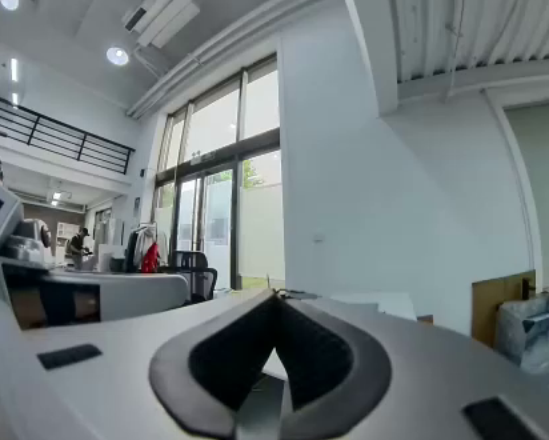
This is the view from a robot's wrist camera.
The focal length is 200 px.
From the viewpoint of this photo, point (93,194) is 17ft away.
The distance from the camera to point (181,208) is 12ft.
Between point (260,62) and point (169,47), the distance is 7ft.
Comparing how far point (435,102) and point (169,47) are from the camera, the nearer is point (435,102).
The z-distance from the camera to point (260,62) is 10ft.
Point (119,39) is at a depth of 9ft.
